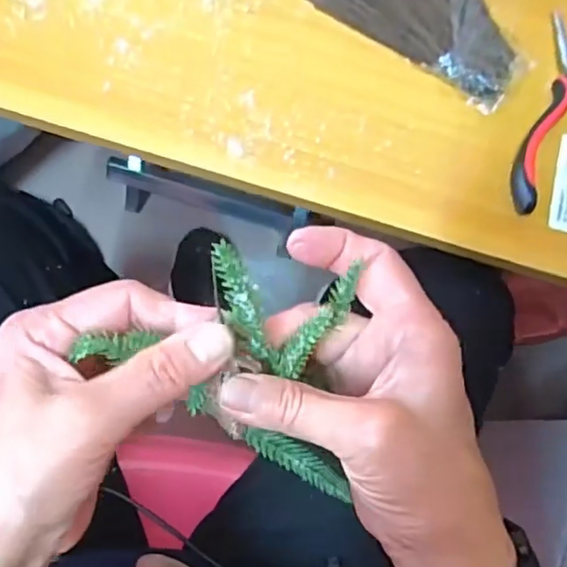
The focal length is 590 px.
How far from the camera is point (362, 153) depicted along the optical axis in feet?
1.25

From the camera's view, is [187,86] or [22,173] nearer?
[187,86]

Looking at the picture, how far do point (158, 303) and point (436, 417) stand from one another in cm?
11.0

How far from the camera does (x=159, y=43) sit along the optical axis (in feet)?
1.22

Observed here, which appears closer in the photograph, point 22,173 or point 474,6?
point 474,6

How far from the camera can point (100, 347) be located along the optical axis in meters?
0.21

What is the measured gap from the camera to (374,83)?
391 mm

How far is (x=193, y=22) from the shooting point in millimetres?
378

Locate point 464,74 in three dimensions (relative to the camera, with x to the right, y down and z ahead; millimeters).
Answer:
(101, -116, 390)

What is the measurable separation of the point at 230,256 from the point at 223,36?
22.1 cm

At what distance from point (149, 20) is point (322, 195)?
0.471 feet

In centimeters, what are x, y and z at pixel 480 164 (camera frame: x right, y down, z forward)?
(11.5, -6.6, 39.5)

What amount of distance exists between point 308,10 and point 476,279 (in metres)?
0.19

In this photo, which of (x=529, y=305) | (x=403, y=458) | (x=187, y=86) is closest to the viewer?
(x=403, y=458)

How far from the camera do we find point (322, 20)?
39.2 centimetres

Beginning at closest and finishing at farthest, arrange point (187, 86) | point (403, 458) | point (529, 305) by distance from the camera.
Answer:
point (403, 458)
point (187, 86)
point (529, 305)

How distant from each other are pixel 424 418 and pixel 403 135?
22.3cm

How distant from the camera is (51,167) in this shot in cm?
83.2

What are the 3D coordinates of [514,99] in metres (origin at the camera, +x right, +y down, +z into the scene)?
(0.134, -0.103, 0.401)

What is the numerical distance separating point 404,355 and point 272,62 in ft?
0.74

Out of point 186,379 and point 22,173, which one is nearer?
point 186,379

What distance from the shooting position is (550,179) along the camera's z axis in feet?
1.32

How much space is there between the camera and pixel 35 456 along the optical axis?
0.600 feet
